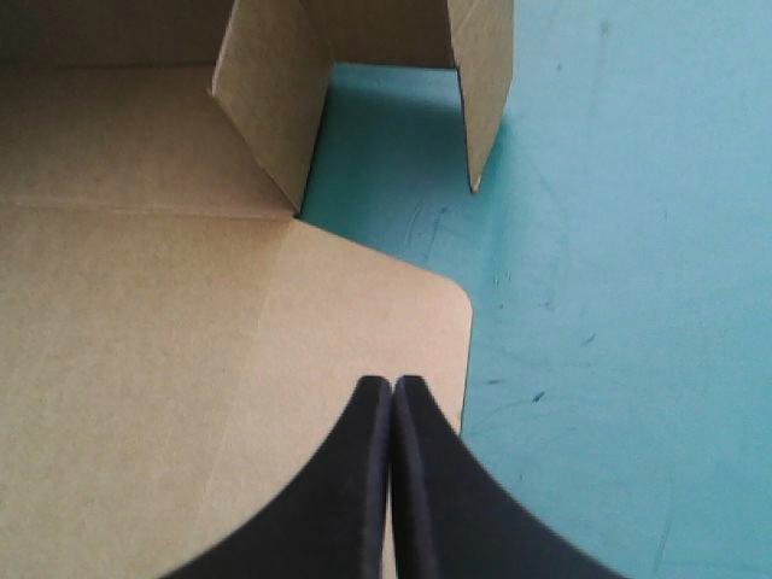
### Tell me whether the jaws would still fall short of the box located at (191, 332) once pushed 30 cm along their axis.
No

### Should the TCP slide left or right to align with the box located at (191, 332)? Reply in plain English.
Looks like left.

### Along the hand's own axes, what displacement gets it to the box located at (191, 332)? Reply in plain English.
Go 9.4 cm left, 5.9 cm down and 15.1 cm forward.

